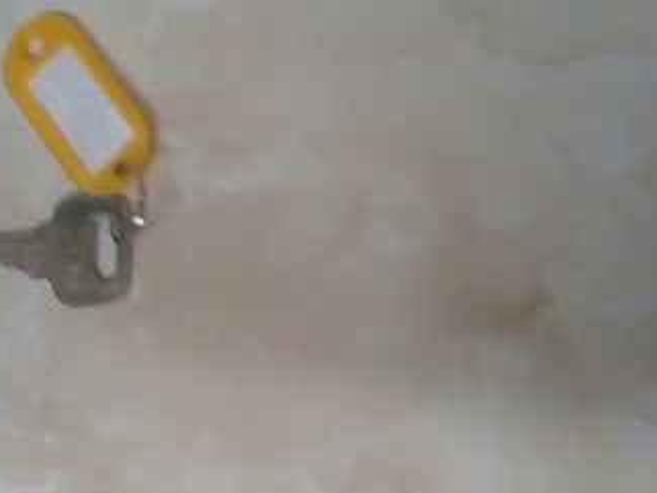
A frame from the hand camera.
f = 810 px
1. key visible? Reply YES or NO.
YES
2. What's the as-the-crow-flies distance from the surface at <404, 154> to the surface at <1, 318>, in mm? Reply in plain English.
It comes to 100 millimetres.
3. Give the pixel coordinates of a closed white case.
This photo doesn't show any closed white case.
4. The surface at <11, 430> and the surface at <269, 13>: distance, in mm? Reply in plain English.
Around 110 millimetres.
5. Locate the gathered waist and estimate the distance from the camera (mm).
I don't see the gathered waist anywhere in the frame.
